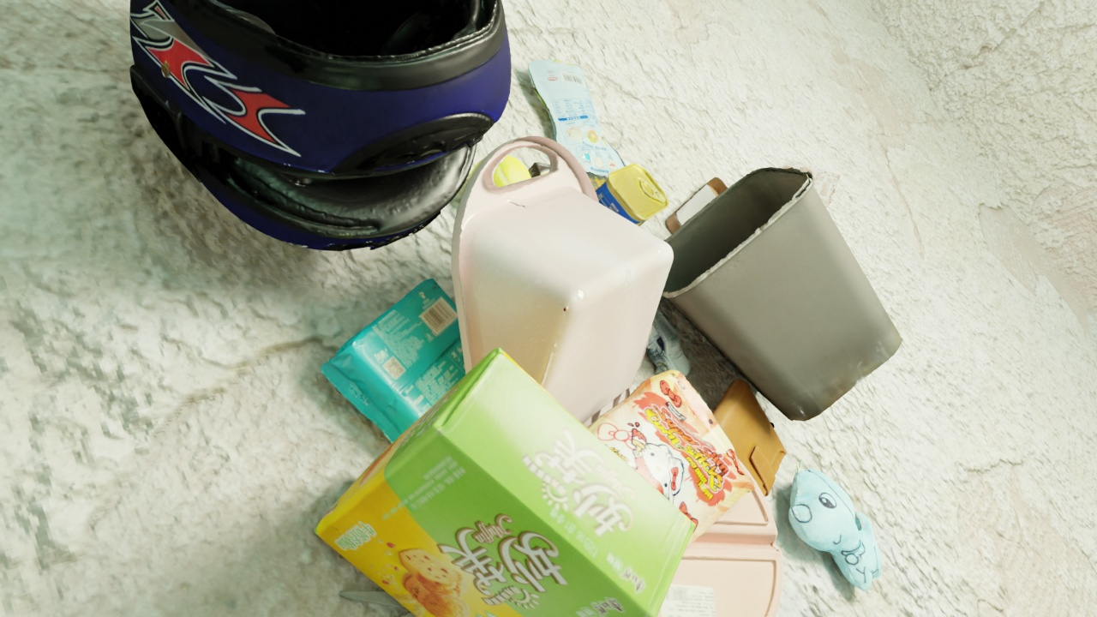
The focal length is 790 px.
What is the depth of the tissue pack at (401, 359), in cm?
63.6
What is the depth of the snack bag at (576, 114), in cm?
99.1
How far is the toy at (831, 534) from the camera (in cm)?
88.1
